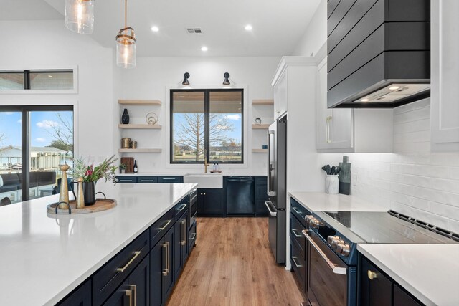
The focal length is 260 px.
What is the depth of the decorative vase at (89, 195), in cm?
190.0
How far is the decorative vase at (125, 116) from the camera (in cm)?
560.2
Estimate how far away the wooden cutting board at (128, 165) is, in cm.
563.3
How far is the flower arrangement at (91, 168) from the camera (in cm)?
192.5
